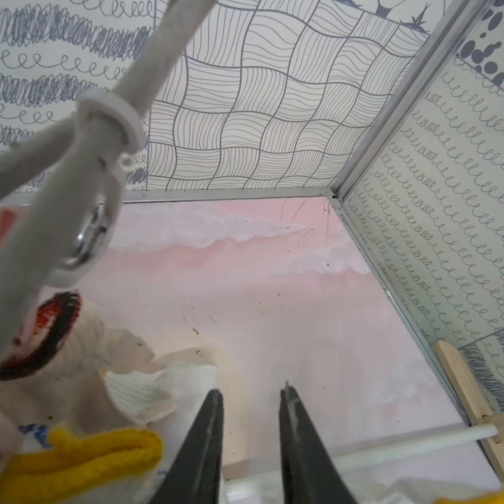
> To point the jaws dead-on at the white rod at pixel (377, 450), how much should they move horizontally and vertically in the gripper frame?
Right 139 millimeters; down 241 millimeters.
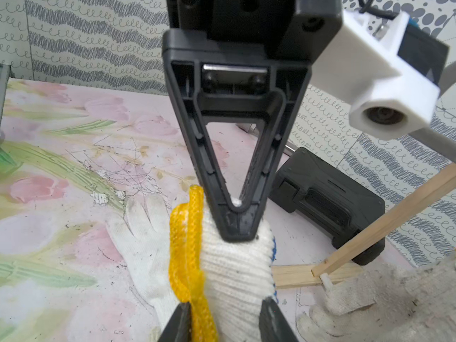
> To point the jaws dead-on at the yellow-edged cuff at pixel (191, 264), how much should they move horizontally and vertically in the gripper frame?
Left 13 millimeters; up 16 millimeters.
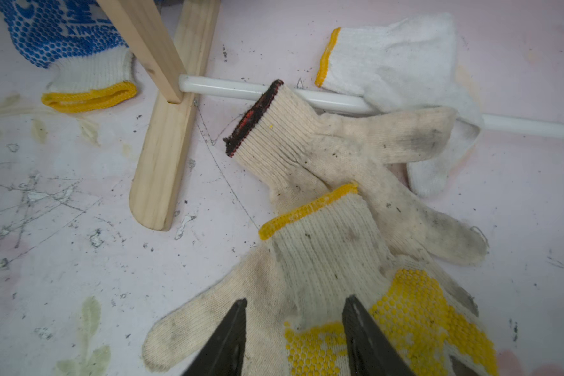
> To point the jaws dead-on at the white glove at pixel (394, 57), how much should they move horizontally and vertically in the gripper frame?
Right 81 millimeters; up 99 millimeters.
